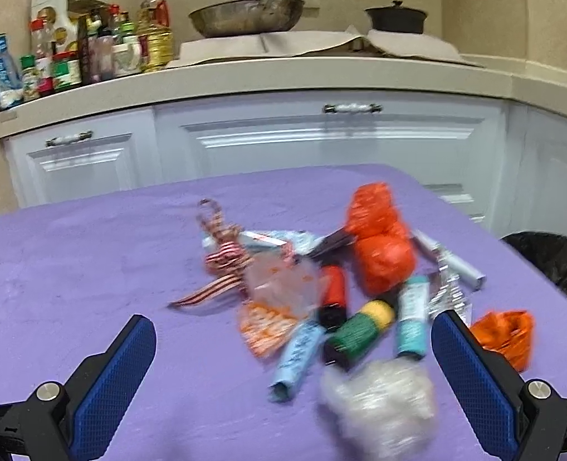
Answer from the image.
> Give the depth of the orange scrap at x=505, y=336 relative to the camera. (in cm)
16.3 cm
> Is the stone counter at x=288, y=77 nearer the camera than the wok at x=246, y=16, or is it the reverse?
The stone counter
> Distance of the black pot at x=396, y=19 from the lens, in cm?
77.5 cm
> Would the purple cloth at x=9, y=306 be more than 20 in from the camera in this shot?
No
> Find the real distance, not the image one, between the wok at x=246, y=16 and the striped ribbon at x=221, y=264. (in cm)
69.4 cm
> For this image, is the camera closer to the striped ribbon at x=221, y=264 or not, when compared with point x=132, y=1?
Yes
